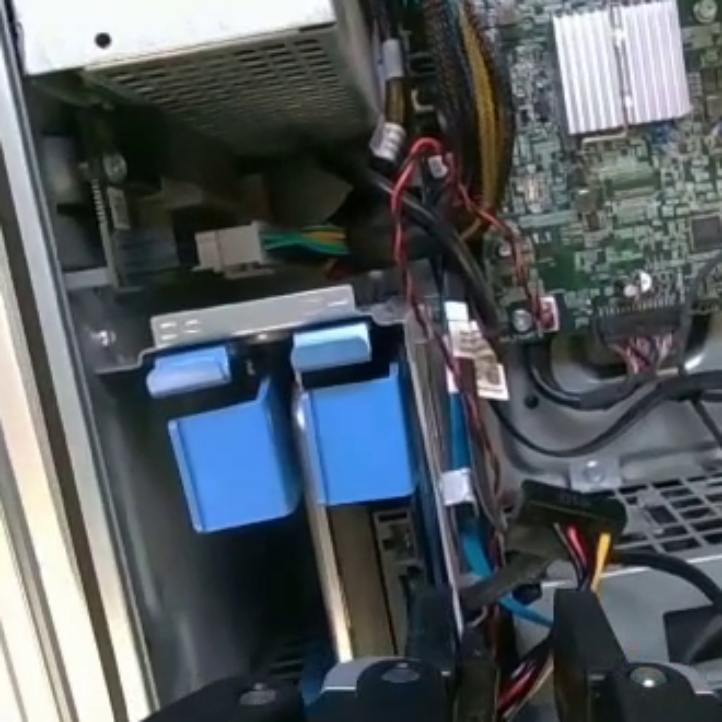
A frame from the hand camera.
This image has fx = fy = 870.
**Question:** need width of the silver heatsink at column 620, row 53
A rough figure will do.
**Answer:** Looks like 4cm.

